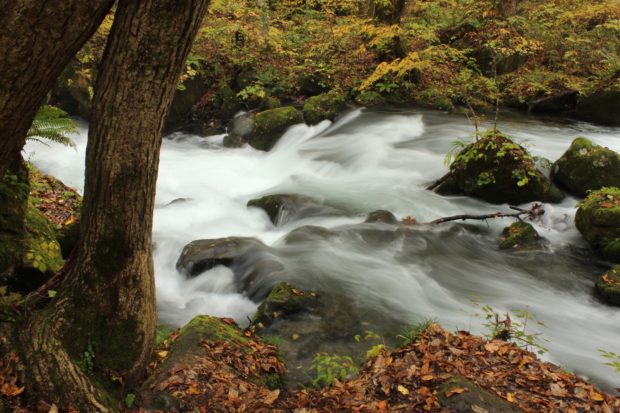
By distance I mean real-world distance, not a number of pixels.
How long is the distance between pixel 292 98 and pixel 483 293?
11488 millimetres

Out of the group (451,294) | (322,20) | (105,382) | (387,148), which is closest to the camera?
(105,382)

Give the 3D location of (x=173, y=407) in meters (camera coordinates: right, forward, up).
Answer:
(-1.04, 2.92, -1.53)

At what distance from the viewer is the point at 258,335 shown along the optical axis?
4.38 m

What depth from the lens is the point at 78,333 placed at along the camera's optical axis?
279cm

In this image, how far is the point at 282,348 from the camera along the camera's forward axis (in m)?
4.20

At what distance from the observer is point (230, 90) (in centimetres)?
1482

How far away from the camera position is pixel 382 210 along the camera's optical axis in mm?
8406

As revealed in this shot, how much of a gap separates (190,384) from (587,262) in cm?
707

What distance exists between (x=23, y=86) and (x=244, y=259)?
4.28 meters

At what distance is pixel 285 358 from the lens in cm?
407

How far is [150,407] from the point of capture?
2.91 m

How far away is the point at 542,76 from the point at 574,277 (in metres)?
11.3

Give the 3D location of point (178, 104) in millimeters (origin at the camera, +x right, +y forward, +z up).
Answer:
(-5019, 14680, 3886)

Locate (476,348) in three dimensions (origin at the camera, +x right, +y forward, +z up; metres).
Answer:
(1.60, 3.71, -1.38)

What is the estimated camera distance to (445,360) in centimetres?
350

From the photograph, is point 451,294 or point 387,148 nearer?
point 451,294

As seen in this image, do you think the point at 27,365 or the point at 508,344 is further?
the point at 508,344

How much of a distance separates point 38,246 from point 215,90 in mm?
12176

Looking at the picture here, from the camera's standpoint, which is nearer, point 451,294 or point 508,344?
point 508,344

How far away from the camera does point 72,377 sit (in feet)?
8.63

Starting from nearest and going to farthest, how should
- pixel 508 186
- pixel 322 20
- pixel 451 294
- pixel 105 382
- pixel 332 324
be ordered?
pixel 105 382 < pixel 332 324 < pixel 451 294 < pixel 508 186 < pixel 322 20

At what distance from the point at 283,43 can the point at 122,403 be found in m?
16.5
